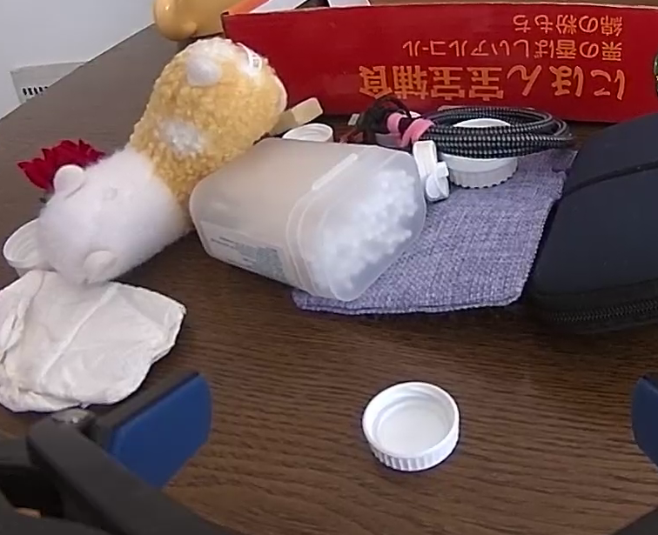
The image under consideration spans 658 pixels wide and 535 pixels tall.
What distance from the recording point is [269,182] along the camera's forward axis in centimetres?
25.9

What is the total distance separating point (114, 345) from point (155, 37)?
515mm

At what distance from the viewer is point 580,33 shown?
30.4 cm

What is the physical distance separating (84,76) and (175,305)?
444 mm

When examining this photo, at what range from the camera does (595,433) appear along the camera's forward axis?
188 millimetres

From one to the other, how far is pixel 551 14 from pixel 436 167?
0.110 m

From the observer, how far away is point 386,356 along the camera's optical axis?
0.235 meters

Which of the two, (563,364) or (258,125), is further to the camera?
(258,125)

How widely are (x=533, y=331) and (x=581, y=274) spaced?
3.6 cm

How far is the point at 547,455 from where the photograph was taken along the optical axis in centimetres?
18.6

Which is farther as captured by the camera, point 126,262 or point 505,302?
point 126,262

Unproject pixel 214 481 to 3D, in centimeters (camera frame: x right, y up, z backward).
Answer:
(-3.9, -7.0, -20.4)

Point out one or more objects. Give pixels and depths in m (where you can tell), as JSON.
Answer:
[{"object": "plush toy", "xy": [160, 170], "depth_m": 0.287}, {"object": "small white cap", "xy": [409, 425], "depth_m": 0.199}, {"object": "dark pouch", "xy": [639, 222], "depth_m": 0.204}, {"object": "clear container", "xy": [308, 215]}, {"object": "red box", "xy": [500, 63], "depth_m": 0.332}]

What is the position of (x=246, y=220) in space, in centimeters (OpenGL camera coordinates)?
(-3.3, 1.8, -25.8)

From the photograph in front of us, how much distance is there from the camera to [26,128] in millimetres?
517

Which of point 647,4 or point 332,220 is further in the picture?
point 647,4

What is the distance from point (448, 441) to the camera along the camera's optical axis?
19.0cm

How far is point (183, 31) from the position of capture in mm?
600
